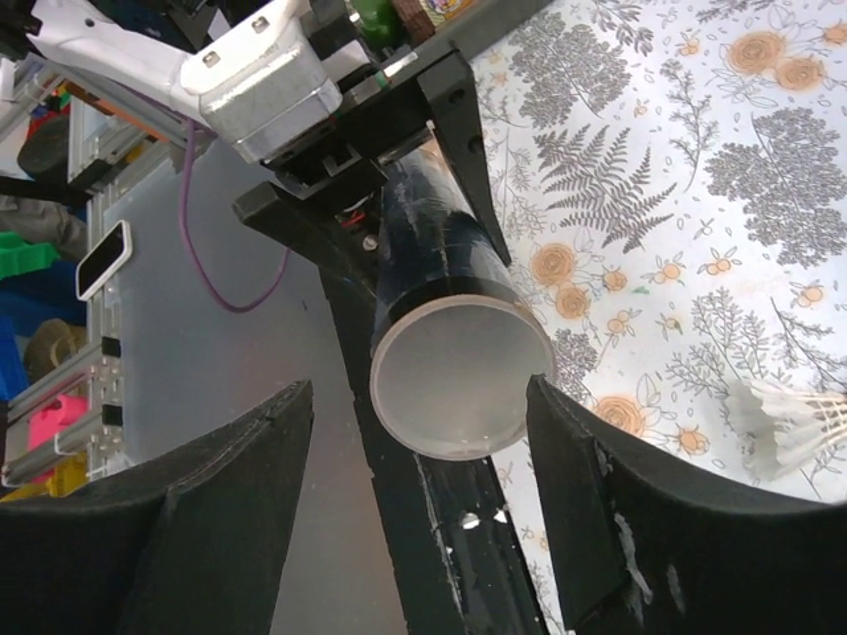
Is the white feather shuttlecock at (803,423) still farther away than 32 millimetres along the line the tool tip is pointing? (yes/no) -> Yes.
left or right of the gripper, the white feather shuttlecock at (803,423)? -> right
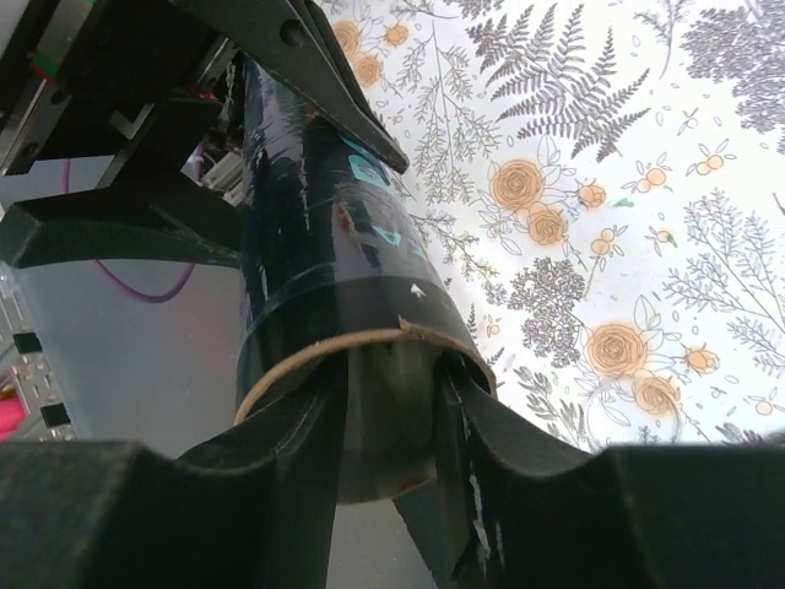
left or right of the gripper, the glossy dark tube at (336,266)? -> left
